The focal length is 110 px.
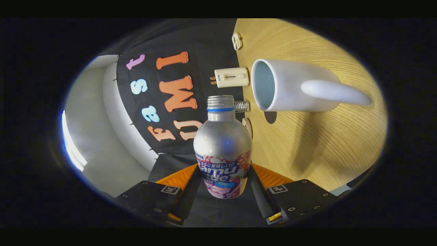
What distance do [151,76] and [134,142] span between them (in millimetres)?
1309

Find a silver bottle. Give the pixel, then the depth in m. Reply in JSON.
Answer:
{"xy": [222, 143], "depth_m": 0.100}

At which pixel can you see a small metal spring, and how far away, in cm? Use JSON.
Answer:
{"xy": [241, 106], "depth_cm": 64.7}

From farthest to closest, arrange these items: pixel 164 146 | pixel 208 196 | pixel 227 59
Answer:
pixel 164 146 → pixel 208 196 → pixel 227 59

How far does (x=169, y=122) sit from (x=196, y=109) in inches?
13.74

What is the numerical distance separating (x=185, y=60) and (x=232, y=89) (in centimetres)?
46.2

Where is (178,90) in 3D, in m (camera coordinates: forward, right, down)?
(0.859, -0.365, -0.358)

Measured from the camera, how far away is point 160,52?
59.2 cm

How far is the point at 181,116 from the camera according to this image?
41.36 inches

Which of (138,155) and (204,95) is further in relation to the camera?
(138,155)

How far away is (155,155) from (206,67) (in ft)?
5.553

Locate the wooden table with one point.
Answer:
(324, 154)

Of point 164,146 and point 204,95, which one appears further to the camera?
point 164,146

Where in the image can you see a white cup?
(290, 90)

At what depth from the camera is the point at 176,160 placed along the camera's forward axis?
1.400 meters

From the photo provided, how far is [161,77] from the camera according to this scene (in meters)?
0.754

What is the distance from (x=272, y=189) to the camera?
0.232 ft

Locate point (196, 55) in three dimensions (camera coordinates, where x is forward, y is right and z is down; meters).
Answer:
(0.660, -0.186, -0.623)

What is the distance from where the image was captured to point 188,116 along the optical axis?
1.051 meters

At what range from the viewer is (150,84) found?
779mm

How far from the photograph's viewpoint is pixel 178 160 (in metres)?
1.410
